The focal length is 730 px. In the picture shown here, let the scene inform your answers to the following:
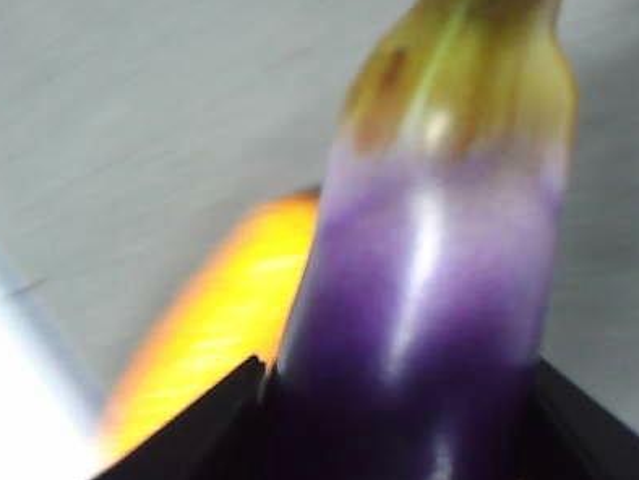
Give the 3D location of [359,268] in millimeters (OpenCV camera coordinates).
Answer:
(5, 4, 93)

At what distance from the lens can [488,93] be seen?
0.092 metres

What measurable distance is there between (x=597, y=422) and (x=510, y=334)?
0.016 meters

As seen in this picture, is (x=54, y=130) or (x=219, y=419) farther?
(x=54, y=130)

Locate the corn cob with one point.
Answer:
(218, 318)

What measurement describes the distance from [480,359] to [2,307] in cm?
27.6

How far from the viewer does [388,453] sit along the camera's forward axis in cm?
9.0

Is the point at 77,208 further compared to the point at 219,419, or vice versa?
the point at 77,208

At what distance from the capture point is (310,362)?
0.317 feet

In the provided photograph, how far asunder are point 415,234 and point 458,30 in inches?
1.11

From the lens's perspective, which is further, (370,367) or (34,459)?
(34,459)

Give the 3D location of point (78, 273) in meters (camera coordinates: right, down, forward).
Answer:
(-0.102, 0.014, 0.323)

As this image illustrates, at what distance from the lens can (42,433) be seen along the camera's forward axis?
1.070 ft

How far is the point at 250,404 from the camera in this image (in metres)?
0.106

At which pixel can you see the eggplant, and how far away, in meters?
[420, 302], 0.090 meters

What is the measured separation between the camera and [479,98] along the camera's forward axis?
0.092 metres

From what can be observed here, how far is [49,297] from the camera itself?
1.059 feet

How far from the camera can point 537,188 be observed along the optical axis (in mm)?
94

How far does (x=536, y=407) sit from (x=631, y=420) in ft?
0.873
